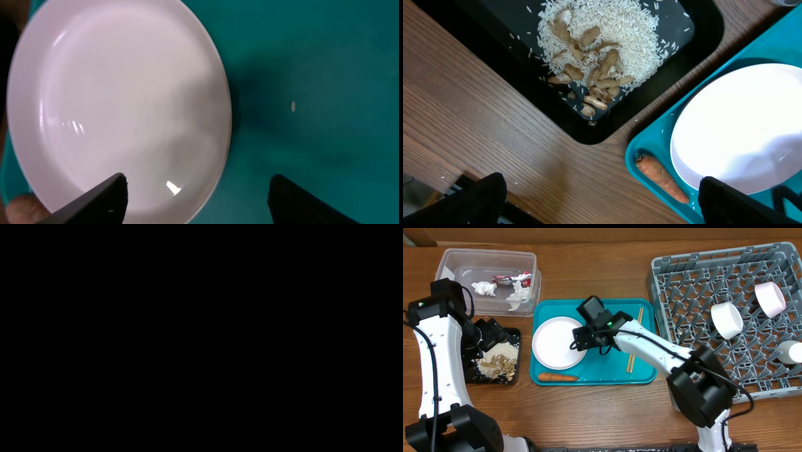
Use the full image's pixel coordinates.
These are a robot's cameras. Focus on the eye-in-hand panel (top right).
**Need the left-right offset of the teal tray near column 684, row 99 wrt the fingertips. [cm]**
right by 9.4

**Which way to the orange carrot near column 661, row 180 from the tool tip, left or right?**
right

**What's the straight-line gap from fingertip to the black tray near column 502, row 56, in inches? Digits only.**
7.4

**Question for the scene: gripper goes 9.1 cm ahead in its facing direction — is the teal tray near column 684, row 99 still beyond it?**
yes

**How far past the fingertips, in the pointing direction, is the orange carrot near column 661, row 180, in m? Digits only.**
0.131

